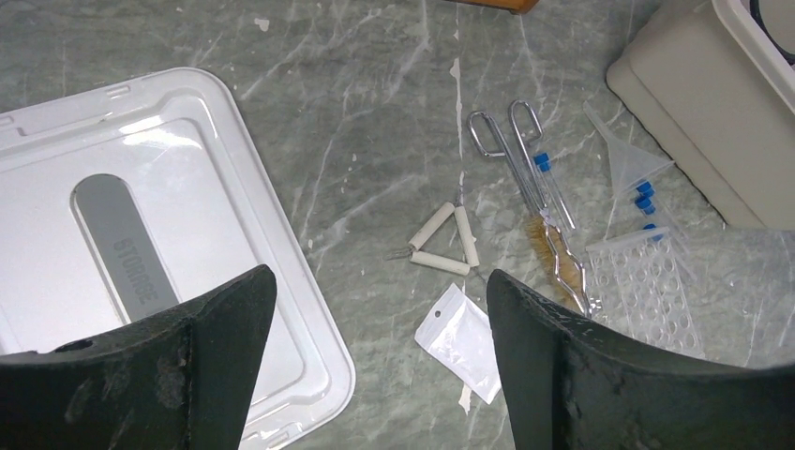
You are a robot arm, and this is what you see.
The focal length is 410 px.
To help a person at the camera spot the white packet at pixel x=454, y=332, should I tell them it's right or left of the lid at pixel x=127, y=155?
Right

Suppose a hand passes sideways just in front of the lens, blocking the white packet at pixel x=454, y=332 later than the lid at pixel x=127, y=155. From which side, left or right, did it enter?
Left

